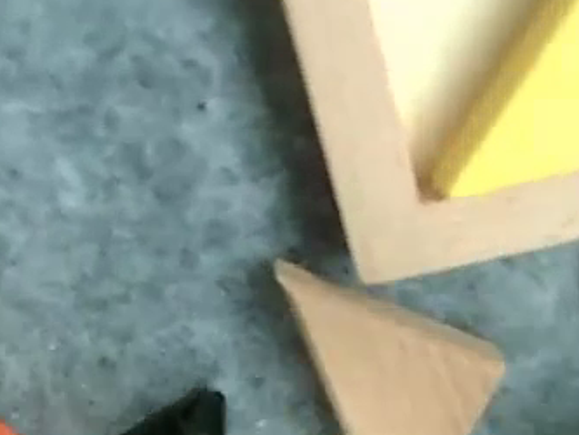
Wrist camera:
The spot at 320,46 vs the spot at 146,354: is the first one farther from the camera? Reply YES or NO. NO.
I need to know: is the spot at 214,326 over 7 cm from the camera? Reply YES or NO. YES.
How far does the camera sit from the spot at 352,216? Approx. 9.8 cm.
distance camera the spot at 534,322 Approx. 11.4 cm.
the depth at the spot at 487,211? Approx. 9.9 cm.
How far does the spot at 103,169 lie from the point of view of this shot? Approx. 10.4 cm.
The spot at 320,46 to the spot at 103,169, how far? Approx. 3.3 cm.
